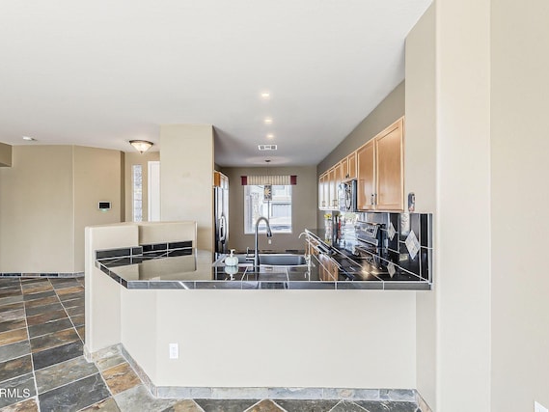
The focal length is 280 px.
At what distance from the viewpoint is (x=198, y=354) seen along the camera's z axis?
203cm

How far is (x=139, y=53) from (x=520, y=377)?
3.08 meters

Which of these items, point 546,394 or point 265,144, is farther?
point 265,144

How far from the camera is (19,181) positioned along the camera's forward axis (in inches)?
207

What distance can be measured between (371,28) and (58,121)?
13.2ft

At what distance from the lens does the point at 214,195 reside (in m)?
4.02

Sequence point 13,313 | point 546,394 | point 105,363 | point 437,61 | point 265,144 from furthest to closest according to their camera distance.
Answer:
point 265,144 > point 13,313 > point 105,363 > point 437,61 > point 546,394

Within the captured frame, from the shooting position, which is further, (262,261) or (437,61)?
(262,261)

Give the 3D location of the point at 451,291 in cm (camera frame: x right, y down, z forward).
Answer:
(100, 49, 160)

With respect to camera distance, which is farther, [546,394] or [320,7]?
[320,7]

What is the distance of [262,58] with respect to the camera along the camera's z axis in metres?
2.16

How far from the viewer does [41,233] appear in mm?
5269

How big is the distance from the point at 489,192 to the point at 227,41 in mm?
1910

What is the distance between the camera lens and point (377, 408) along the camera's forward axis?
75.7 inches

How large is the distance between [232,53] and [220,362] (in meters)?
2.30

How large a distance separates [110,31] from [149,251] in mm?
1813

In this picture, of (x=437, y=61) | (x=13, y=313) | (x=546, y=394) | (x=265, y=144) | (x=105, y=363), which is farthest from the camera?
(x=265, y=144)

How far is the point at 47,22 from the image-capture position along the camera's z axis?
5.64 feet

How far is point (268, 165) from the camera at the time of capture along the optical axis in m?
7.65

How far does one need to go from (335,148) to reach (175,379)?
4554mm

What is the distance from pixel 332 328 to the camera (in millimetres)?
2032

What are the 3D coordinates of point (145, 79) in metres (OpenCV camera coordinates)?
(-1.17, -1.14, 2.48)

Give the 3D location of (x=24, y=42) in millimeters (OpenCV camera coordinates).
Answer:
(-1756, -1145, 1921)
